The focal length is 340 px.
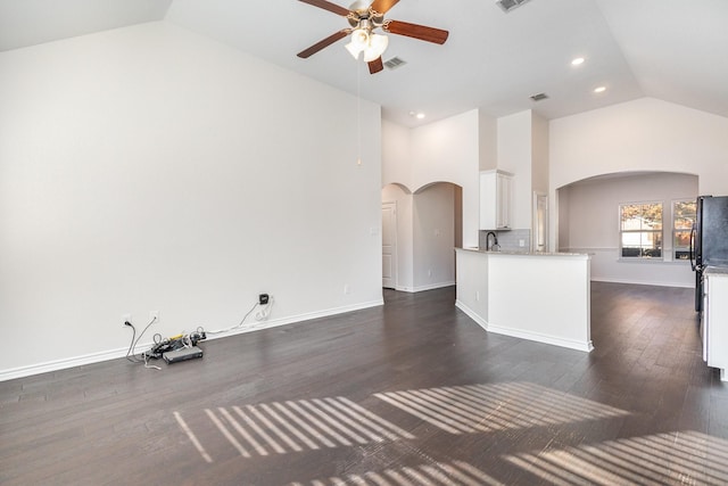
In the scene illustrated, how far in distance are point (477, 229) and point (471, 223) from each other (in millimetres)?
155

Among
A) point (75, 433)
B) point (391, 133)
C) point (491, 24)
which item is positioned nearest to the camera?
point (75, 433)

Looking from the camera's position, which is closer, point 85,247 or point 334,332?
point 85,247

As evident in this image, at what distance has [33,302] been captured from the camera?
305cm

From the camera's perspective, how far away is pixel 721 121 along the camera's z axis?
5.32 m

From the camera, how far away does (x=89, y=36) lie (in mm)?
3266

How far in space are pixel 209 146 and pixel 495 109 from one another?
16.0 ft

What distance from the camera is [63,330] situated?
318 centimetres

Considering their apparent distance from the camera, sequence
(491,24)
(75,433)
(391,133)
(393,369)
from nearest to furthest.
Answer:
(75,433)
(393,369)
(491,24)
(391,133)

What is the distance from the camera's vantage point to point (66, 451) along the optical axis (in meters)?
1.95

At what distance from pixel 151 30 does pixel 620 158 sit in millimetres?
7298

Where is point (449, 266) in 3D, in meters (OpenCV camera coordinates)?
(2.05, 0.57, 8.20)

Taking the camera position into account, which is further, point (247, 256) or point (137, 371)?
point (247, 256)

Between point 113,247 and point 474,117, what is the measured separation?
18.7ft

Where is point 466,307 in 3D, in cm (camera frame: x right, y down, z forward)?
(157, 99, 526)

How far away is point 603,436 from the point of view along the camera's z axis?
6.55 ft

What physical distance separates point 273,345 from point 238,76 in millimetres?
3256

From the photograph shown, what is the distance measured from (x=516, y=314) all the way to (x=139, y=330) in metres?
4.12

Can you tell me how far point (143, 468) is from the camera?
179cm

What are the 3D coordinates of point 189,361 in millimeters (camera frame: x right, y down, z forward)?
(-1699, 1151, 3350)

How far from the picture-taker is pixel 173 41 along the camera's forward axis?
3.74 metres

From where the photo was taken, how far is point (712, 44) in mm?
3320

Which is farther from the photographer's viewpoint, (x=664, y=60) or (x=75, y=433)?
(x=664, y=60)
